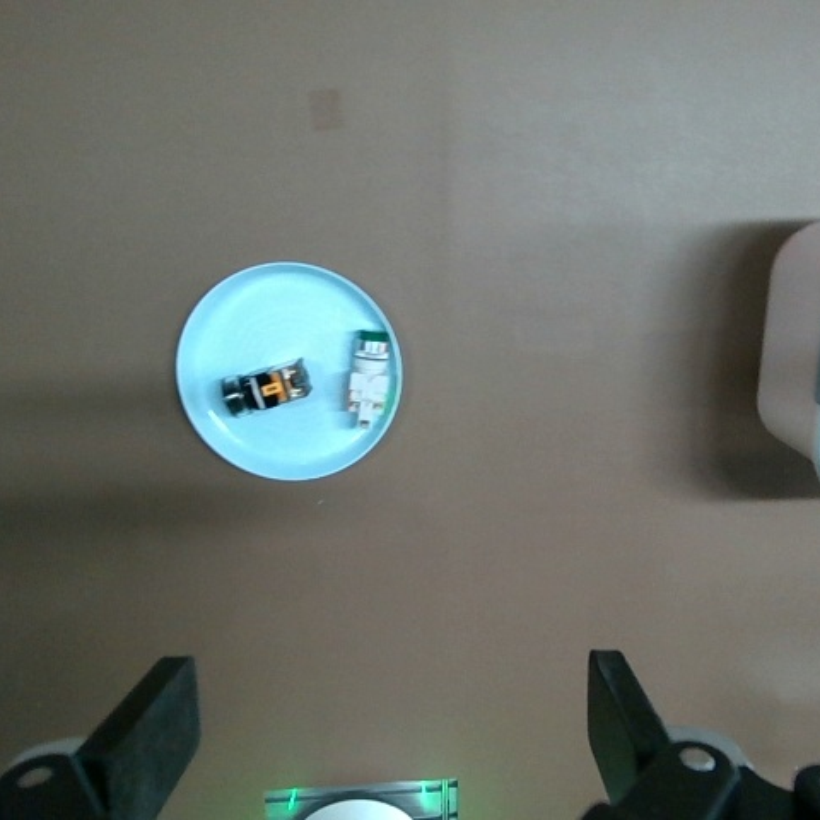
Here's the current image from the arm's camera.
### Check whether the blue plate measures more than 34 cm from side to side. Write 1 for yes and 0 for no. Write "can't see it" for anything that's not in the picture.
0

